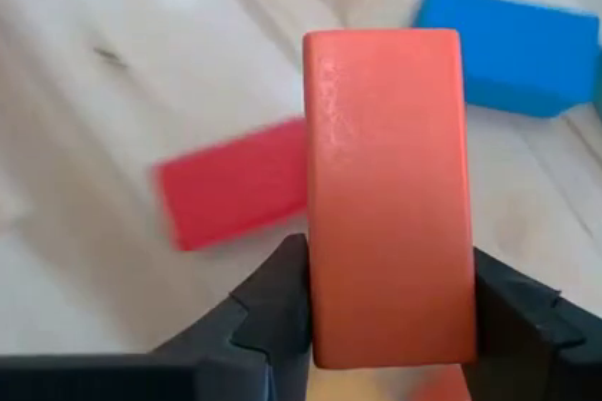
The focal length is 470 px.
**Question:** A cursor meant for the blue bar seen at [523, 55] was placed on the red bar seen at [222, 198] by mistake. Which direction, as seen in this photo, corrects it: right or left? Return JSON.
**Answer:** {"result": "right"}

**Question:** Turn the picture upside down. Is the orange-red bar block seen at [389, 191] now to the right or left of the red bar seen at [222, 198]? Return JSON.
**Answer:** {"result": "left"}

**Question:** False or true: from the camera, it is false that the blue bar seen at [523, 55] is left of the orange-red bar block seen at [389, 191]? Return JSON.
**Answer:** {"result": "true"}

